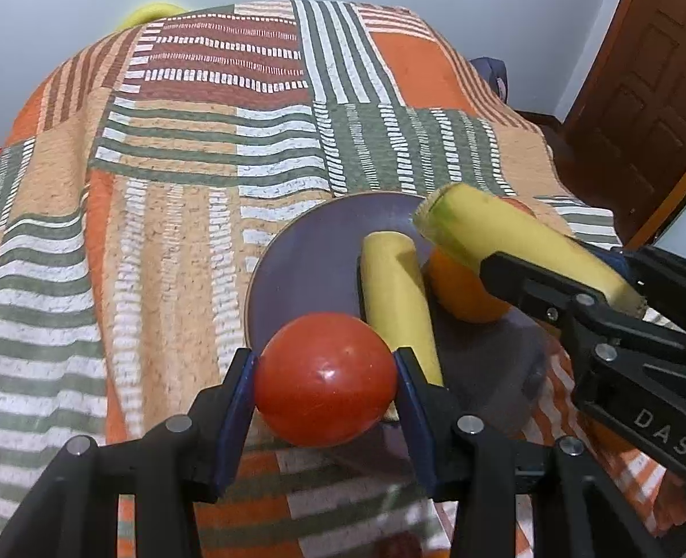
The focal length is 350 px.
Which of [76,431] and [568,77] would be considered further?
[568,77]

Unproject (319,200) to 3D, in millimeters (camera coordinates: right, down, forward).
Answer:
(-18, -59, 261)

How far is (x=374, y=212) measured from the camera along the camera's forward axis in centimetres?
24.5

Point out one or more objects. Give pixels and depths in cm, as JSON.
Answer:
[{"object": "purple plate", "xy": [302, 246], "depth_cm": 22.4}, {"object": "small dark red fruit", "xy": [399, 554], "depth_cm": 12.9}, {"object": "red tomato", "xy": [326, 377], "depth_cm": 9.3}, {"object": "striped patchwork bedspread", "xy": [154, 173], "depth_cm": 22.9}]

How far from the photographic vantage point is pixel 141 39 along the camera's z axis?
0.908 ft

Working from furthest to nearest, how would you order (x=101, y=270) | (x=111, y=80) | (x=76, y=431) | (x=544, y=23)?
(x=544, y=23) > (x=111, y=80) > (x=101, y=270) > (x=76, y=431)

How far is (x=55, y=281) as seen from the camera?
18.9cm

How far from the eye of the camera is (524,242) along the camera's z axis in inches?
5.16

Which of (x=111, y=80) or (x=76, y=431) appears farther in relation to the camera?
(x=111, y=80)

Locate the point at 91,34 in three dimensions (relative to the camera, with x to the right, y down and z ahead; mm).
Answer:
(-769, -752, 673)

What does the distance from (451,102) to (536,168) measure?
0.142 m

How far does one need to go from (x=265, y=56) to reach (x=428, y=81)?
0.665 ft

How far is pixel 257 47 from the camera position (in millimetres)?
338

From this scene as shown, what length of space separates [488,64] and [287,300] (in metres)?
1.359

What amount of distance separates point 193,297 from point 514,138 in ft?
1.354

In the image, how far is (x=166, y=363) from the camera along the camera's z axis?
0.569 feet

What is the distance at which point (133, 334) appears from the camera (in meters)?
0.164

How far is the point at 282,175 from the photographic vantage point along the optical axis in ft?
0.893
